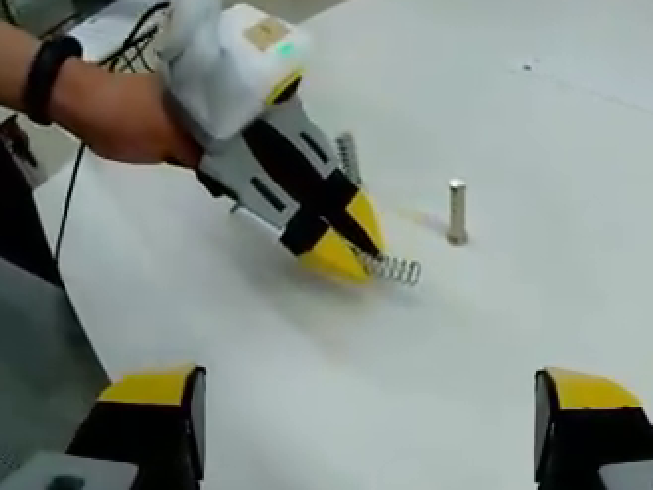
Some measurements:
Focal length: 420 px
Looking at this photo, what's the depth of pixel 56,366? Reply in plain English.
Pixel 56,366 lies at roughly 30.4 centimeters from the camera.

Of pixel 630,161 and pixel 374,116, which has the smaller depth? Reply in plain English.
Looking at pixel 630,161 and pixel 374,116, the camera sits closer to pixel 630,161.

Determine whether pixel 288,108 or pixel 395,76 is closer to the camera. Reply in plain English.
Looking at pixel 288,108 and pixel 395,76, the camera sits closer to pixel 288,108.

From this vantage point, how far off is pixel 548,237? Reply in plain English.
The range from the camera to pixel 548,237 is 29.7 centimeters.

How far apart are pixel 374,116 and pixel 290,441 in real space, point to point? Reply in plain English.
The segment joining pixel 374,116 and pixel 290,441 has a length of 35.7 centimeters.

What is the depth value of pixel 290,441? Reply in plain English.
Pixel 290,441 lies at roughly 24.2 centimeters from the camera.

